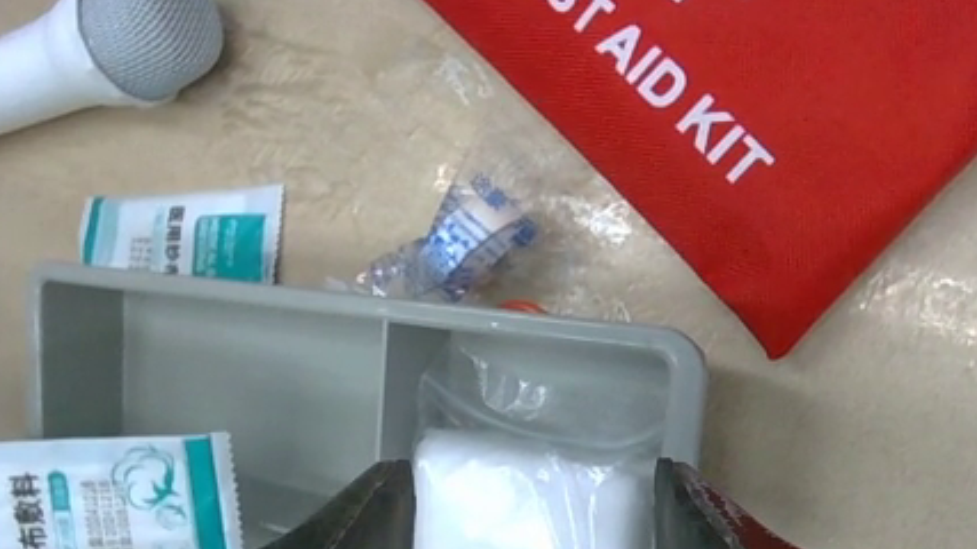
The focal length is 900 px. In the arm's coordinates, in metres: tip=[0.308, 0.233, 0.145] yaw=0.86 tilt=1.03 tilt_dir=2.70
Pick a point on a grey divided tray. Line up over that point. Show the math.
Grey divided tray: pixel (692, 383)
Spot straight below the gripper: (710, 473)
Offset right in the picture ≈ 0.010 m
Offset up in the picture ≈ 0.022 m
Picture right, in the arm's axes = (cos(yaw), sin(yaw)) = (cos(0.86), sin(0.86)) = (0.652, 0.758)
Picture up, in the arm's axes = (-sin(yaw), cos(yaw)) = (-0.758, 0.652)
Move = offset right · picture right + offset up · picture up = 0.010 · (0.652, 0.758) + 0.022 · (-0.758, 0.652) = (-0.010, 0.022) m
Goal = tip + move = (0.308, 0.233) + (-0.010, 0.022) = (0.298, 0.255) m
Length of the move = √((-0.010)² + 0.022²) = 0.024 m
Lined up before moving (within 0.02 m)? 0.024 ≥ 0.02, so no
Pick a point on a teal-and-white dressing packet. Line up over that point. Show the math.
Teal-and-white dressing packet: pixel (40, 531)
Spot straight below the gripper: (710, 473)
Offset right in the picture ≈ -0.157 m
Offset up in the picture ≈ -0.015 m
Picture right, in the arm's axes = (cos(yaw), sin(yaw)) = (cos(0.86), sin(0.86)) = (0.652, 0.758)
Picture up, in the arm's axes = (-sin(yaw), cos(yaw)) = (-0.758, 0.652)
Move = offset right · picture right + offset up · picture up = -0.157 · (0.652, 0.758) + (-0.015) · (-0.758, 0.652) = (-0.091, -0.129) m
Goal = tip + move = (0.308, 0.233) + (-0.091, -0.129) = (0.217, 0.104) m
Length of the move = √((-0.091)² + (-0.129)²) = 0.158 m
Lined up before moving (within 0.02 m)? 0.158 ≥ 0.02, so no
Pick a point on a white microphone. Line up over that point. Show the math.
White microphone: pixel (17, 74)
Spot straight below the gripper: (710, 473)
Offset right in the picture ≈ -0.249 m
Offset up in the picture ≈ 0.150 m
Picture right, in the arm's axes = (cos(yaw), sin(yaw)) = (cos(0.86), sin(0.86)) = (0.652, 0.758)
Picture up, in the arm's axes = (-sin(yaw), cos(yaw)) = (-0.758, 0.652)
Move = offset right · picture right + offset up · picture up = -0.249 · (0.652, 0.758) + 0.150 · (-0.758, 0.652) = (-0.276, -0.091) m
Goal = tip + move = (0.308, 0.233) + (-0.276, -0.091) = (0.032, 0.142) m
Length of the move = √((-0.276)² + (-0.091)²) = 0.291 m
Lined up before moving (within 0.02 m)? 0.291 ≥ 0.02, so no
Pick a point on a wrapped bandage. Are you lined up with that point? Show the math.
Wrapped bandage: pixel (463, 241)
Spot straight below the gripper: (710, 473)
Offset right in the picture ≈ -0.064 m
Offset up in the picture ≈ 0.069 m
Picture right, in the arm's axes = (cos(yaw), sin(yaw)) = (cos(0.86), sin(0.86)) = (0.652, 0.758)
Picture up, in the arm's axes = (-sin(yaw), cos(yaw)) = (-0.758, 0.652)
Move = offset right · picture right + offset up · picture up = -0.064 · (0.652, 0.758) + 0.069 · (-0.758, 0.652) = (-0.094, -0.004) m
Goal = tip + move = (0.308, 0.233) + (-0.094, -0.004) = (0.214, 0.229) m
Length of the move = √((-0.094)² + (-0.004)²) = 0.094 m
Lined up (within 0.02 m)? 0.094 ≥ 0.02, so no
